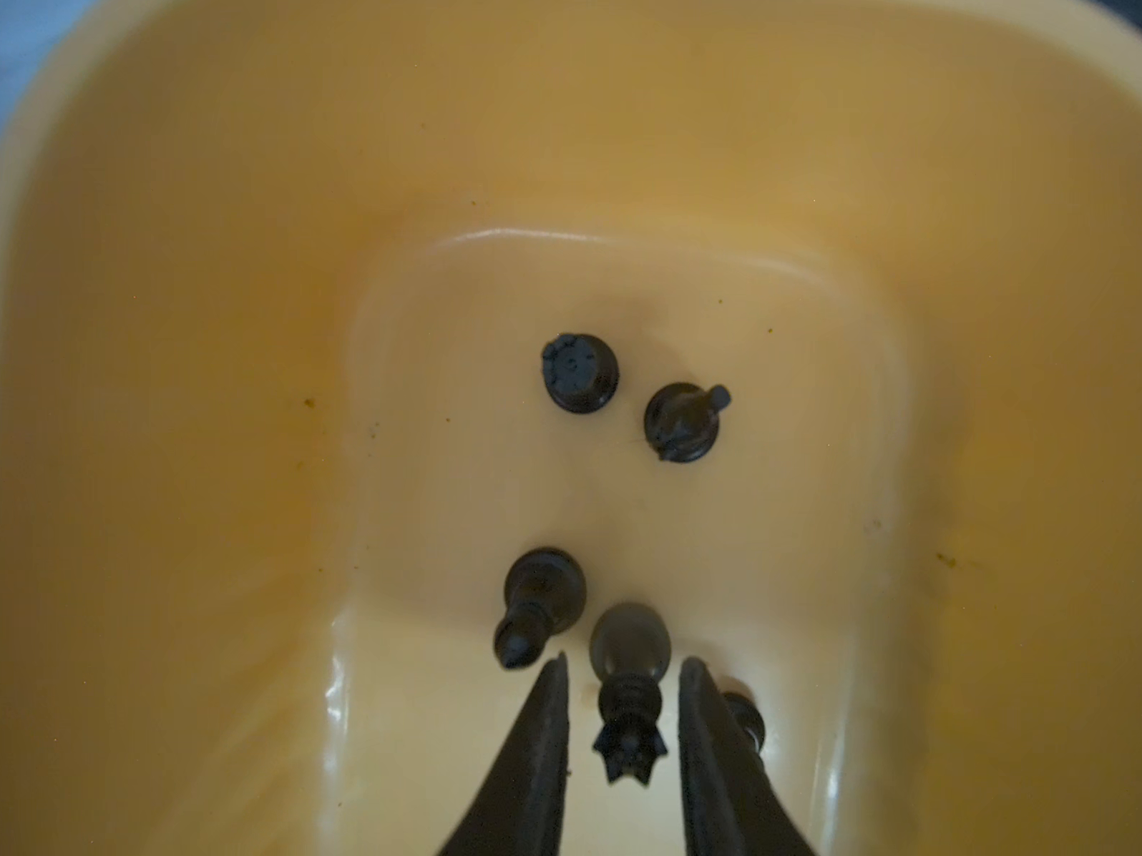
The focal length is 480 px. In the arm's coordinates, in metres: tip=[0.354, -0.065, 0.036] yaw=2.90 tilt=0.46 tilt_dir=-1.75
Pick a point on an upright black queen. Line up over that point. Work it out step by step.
Upright black queen: pixel (627, 689)
Spot straight below the gripper: (621, 693)
Error right in the image ≈ 0.002 m
Error up in the image ≈ 0.001 m
Image right, in the arm's axes = (cos(yaw), sin(yaw)) = (cos(2.90), sin(2.90)) = (-0.971, 0.239)
Image up, in the arm's axes = (-sin(yaw), cos(yaw)) = (-0.239, -0.971)
Move = error right × image right + error up × image up = 0.002 × (-0.971, 0.239) + 0.001 × (-0.239, -0.971) = (-0.002, 0.000) m
Goal = tip + move = (0.354, -0.065) + (-0.002, 0.000) = (0.352, -0.065) m
Distance to move = √((-0.002)² + 0.000²) = 0.002 m
Lined up before the move (within 0.02 m)? 0.002 < 0.02, so yes
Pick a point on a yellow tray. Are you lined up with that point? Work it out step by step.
Yellow tray: pixel (169, 370)
Spot straight below the gripper: (621, 693)
Error right in the image ≈ -0.075 m
Error up in the image ≈ 0.059 m
Image right, in the arm's axes = (cos(yaw), sin(yaw)) = (cos(2.90), sin(2.90)) = (-0.971, 0.239)
Image up, in the arm's axes = (-sin(yaw), cos(yaw)) = (-0.239, -0.971)
Move = error right × image right + error up × image up = -0.075 × (-0.971, 0.239) + 0.059 × (-0.239, -0.971) = (0.059, -0.075) m
Goal = tip + move = (0.354, -0.065) + (0.059, -0.075) = (0.413, -0.140) m
Distance to move = √(0.059² + (-0.075)²) = 0.095 m
Lined up (within 0.02 m)? 0.095 ≥ 0.02, so no
